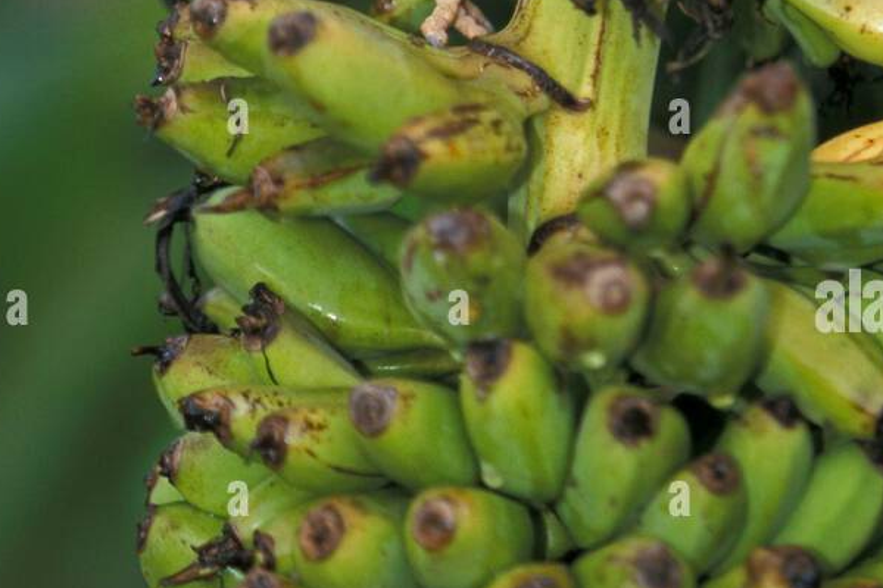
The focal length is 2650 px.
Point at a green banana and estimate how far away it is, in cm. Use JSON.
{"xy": [334, 63], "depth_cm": 55.0}
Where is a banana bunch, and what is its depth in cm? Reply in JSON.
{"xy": [534, 491], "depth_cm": 55.8}
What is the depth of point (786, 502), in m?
0.572
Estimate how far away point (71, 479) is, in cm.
94.1
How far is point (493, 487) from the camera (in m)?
0.562
